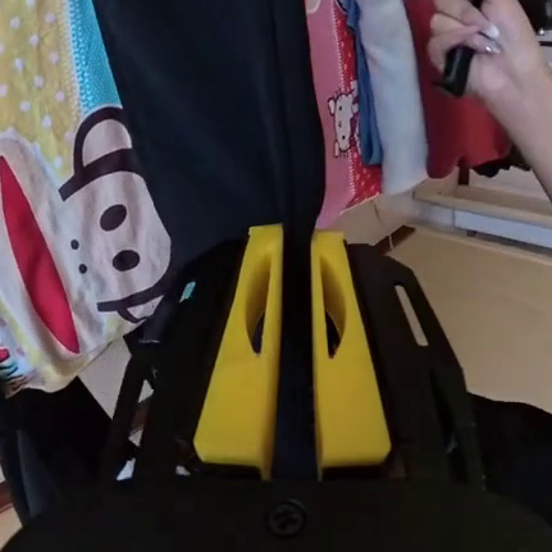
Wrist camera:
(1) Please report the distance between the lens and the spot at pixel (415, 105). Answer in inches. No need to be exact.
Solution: Around 16 in.
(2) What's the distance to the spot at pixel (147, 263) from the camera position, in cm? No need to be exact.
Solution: It's about 29 cm away.
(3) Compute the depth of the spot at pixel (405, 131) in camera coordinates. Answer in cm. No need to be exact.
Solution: The camera is 43 cm from the spot at pixel (405, 131).
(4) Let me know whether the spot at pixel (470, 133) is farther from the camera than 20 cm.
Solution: yep
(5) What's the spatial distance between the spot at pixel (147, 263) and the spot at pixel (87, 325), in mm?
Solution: Roughly 72 mm in a straight line.
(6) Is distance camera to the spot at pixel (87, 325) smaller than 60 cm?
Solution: yep
